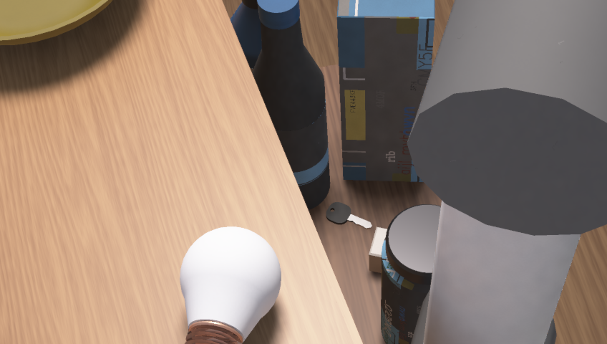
As the crow flies, the box located at <381, 83> to the bottle located at <294, 97> is 7.4 centimetres.
From the lens, the box located at <381, 83> is about 82.4 centimetres away.
The depth at the bottle located at <294, 97> is 79.9 centimetres.
Comparing the key located at <344, 216> and the spot at <369, 21>, the more distant object is the key located at <344, 216>.
The image puts the spot at <422, 224> at a depth of 73.9 centimetres.
From the spot at <369, 21> to the key located at <344, 216> it is 20.4 centimetres.
The z-distance from the camera to the spot at <434, 44> is 211.6 centimetres.
